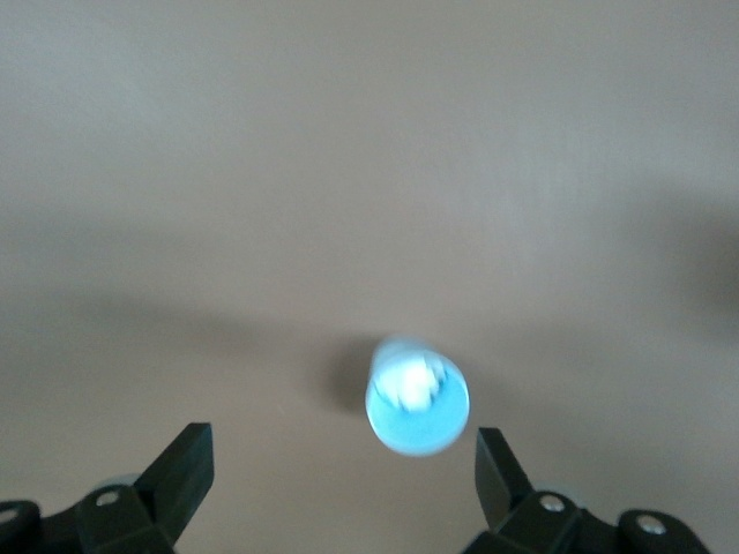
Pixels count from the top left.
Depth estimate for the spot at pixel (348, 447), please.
The spot at pixel (348, 447) sits about 42.0 centimetres away.

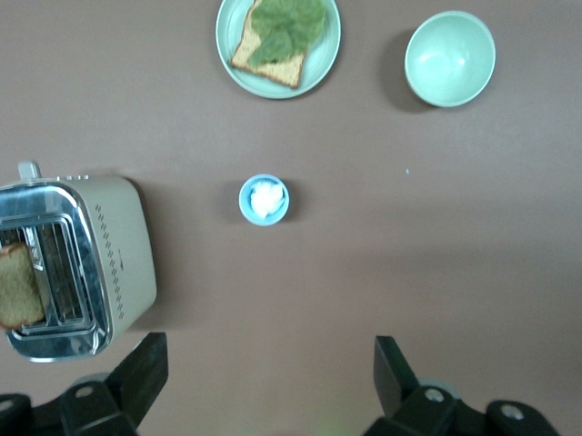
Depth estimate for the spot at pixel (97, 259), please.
The spot at pixel (97, 259) sits about 47.0 centimetres away.

